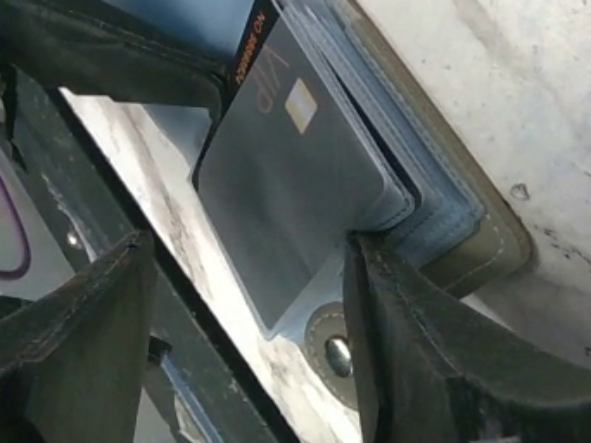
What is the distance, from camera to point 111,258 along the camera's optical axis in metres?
0.126

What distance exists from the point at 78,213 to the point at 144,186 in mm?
118

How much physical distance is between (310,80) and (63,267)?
36.5 centimetres

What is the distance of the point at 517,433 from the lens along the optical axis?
1.92 inches

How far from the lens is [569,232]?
12.1cm

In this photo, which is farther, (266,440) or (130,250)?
(266,440)

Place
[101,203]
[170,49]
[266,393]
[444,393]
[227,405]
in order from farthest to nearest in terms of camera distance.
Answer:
[101,203], [227,405], [266,393], [170,49], [444,393]

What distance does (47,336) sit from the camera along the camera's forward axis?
3.51 inches

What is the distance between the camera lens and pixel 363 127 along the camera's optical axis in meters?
0.135

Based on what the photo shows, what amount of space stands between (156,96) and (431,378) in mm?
136

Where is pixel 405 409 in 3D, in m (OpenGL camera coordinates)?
(0.014, -0.024, -0.091)

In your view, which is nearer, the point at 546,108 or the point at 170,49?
the point at 546,108

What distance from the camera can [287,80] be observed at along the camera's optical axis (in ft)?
0.481

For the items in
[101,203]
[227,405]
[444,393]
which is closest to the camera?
[444,393]

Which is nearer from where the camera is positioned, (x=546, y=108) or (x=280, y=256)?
(x=546, y=108)

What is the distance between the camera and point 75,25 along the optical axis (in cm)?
16.4

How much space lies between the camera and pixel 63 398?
3.44 inches

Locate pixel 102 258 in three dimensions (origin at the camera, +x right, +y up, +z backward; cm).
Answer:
(-3.6, -0.7, -12.8)

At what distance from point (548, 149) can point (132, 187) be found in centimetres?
21.3

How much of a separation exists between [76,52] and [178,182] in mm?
83

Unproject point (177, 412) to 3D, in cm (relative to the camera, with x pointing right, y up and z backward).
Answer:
(-6.0, -9.6, -35.3)

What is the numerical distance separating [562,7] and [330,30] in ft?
0.163

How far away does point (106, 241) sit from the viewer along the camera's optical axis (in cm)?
36.6
